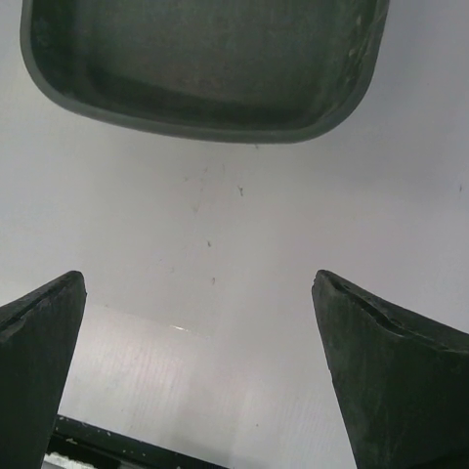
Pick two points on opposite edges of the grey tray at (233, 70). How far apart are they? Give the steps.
Real size ≈ 24.2 cm
Edge pixels: (28, 71), (372, 71)
Size in the image = 372 - 28 = 344 px
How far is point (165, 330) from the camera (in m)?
0.334
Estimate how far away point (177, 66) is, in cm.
32.6
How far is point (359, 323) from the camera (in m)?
0.106
